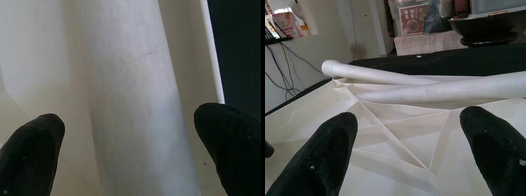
Input: Estimate, in the real 3D scene, the distance from the leg @ column 131, row 91 to pixel column 138, row 191.
Output: around 3.9 cm
Input: Distance of the leg @ column 131, row 91 from camera < 20 cm? Return a boolean.
Output: true
Input: Estimate the distance between the camera and pixel column 156, row 6.
Output: around 10.1 cm
